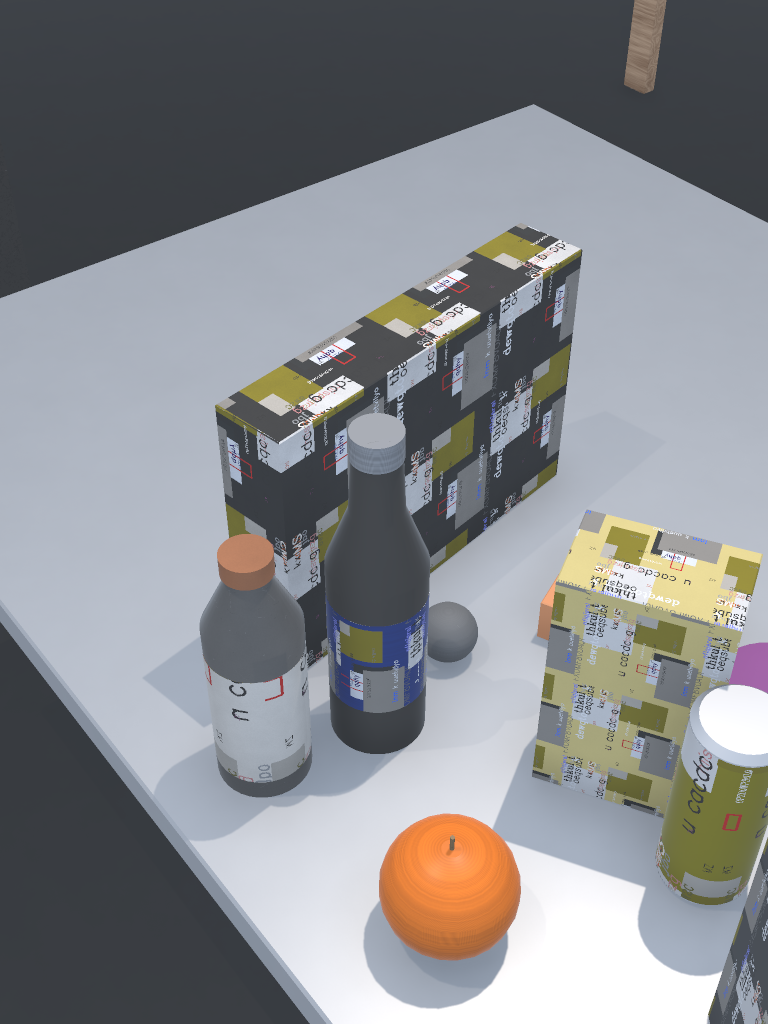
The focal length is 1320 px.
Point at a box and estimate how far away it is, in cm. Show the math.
Location: (635, 655)
Opposite edges: (548, 642), (714, 686)
Size in pixels = √((714 − 548)² + (686 − 642)²) = 172 px
Actual size ≈ 9.1 cm
Distance = focal length × actual size / size in pixels = 1320 × 9.1 / 172 = 69.8 cm
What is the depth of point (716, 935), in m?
0.723
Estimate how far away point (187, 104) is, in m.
3.008
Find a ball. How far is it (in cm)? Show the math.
Location: (450, 632)
Opposite edges: (451, 661), (453, 602)
Size in pixels = √((453 − 451)² + (661 − 602)²) = 59 px
Actual size ≈ 3.8 cm
Distance = focal length × actual size / size in pixels = 1320 × 3.8 / 59 = 85.0 cm
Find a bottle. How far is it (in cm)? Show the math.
Location: (377, 598)
Opposite edges: (325, 583), (429, 583)
Size in pixels = 429 − 325 = 104 px
Actual size ≈ 5.8 cm
Distance = focal length × actual size / size in pixels = 1320 × 5.8 / 104 = 73.6 cm
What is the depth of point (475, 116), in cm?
296.3
